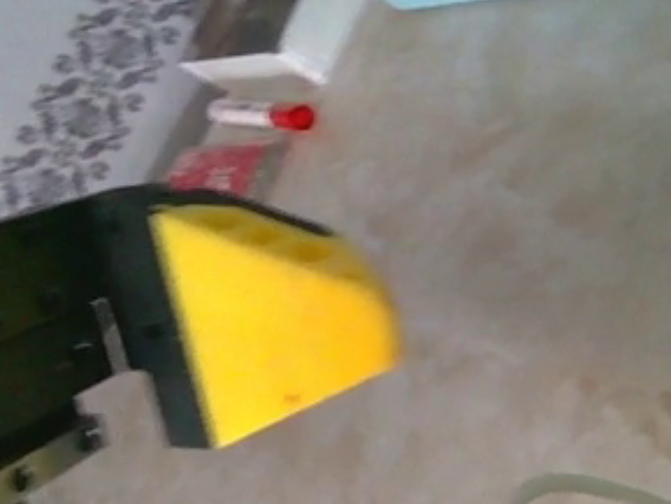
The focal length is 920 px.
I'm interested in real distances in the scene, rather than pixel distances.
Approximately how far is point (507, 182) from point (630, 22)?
3.22 inches

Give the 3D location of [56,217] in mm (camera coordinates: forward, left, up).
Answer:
(215, 61, 7)

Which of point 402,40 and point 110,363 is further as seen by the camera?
point 402,40

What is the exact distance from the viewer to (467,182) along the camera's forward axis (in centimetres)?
40.8

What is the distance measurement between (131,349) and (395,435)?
0.170m

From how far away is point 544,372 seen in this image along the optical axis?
320 millimetres

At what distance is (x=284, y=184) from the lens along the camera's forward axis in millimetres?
560

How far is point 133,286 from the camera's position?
222mm

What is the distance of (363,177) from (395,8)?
11.7 cm

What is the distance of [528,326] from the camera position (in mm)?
337

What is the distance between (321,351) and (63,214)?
0.068 meters

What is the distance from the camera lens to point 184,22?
755 millimetres

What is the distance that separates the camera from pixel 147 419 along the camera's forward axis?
0.580 m

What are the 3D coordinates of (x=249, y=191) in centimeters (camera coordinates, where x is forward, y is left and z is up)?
(58.2, 5.1, 3.7)

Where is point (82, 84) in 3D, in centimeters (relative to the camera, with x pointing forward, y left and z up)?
(72.8, 18.7, 12.5)

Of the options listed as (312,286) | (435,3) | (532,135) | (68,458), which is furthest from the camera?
(435,3)

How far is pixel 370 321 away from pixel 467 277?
196 mm

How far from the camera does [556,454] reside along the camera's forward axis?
0.299m

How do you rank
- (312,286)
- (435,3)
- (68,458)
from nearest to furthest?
(312,286)
(68,458)
(435,3)

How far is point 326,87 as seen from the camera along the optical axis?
1.877 ft

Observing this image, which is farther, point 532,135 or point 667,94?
point 532,135

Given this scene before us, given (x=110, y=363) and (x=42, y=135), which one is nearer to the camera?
(x=110, y=363)

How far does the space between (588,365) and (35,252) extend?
182 millimetres
